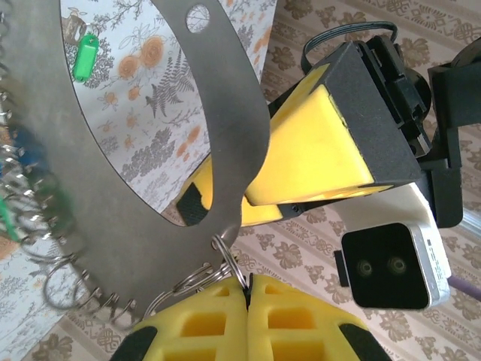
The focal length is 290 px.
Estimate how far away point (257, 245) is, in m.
0.701
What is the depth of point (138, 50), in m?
0.352
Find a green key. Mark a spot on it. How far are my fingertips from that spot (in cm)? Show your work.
Where the fingertips would meet: at (246, 292), depth ~ 9.3 cm
Green key: at (84, 65), depth ~ 29.4 cm
Ahead = object depth - fingertip depth = 29.4 - 9.3 = 20.1 cm
Right of the fingertips ~ -16.1 cm
Down from the fingertips ~ -15.1 cm
Straight-line distance = sqrt(ahead**2 + right**2 + down**2) = sqrt(20.1**2 + (-16.1)**2 + (-15.1)**2) = 29.9 cm
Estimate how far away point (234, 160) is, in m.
0.100
